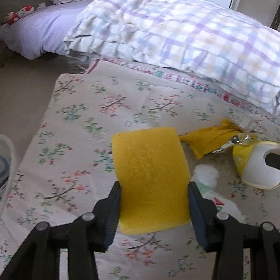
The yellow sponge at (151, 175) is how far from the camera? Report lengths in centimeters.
11.6 cm or so.
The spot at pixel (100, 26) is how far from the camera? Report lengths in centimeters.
33.1 cm or so.
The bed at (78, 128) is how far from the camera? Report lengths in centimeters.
24.0 cm or so.
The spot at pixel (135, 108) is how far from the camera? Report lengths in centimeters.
27.0 cm or so.
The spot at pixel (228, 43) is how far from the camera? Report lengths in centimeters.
24.8 cm or so.
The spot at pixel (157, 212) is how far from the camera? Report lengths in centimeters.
10.5 cm or so.
